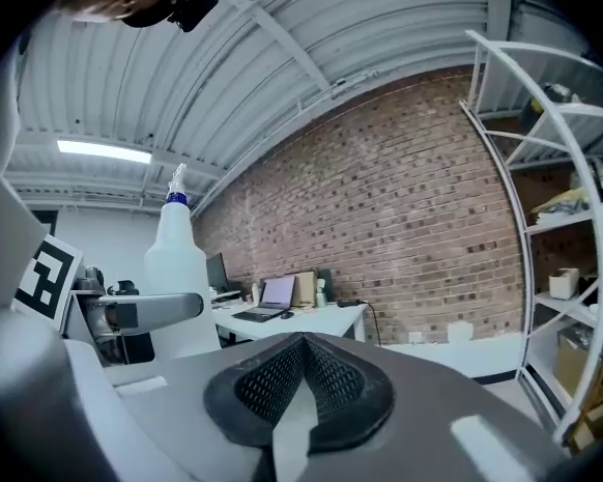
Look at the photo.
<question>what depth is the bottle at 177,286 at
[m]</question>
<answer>Around 0.132 m</answer>
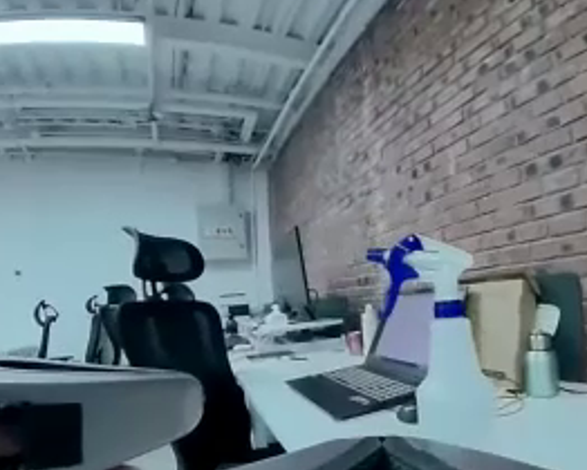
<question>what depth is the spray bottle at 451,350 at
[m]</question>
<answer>Around 0.278 m</answer>
